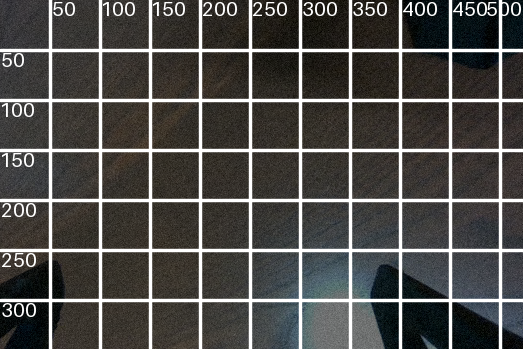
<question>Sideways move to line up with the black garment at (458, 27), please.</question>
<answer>Right: 14.2 cm</answer>
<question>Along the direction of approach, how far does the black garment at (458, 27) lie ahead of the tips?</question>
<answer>Around 13.3 cm</answer>
